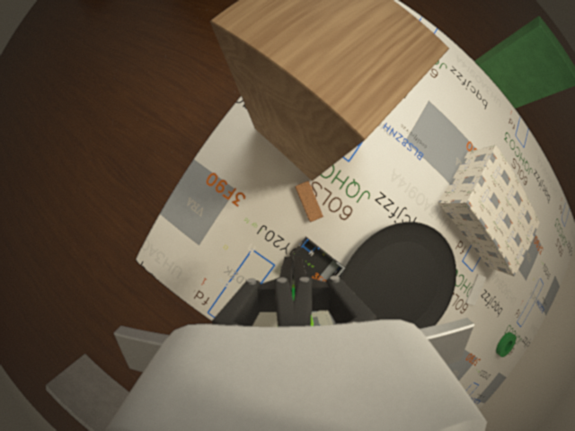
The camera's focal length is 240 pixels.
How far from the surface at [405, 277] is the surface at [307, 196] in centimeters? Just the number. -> 21
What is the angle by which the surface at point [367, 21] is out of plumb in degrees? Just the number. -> 90
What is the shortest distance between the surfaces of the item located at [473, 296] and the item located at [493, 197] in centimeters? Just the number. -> 2
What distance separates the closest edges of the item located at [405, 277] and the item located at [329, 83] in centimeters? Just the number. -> 11
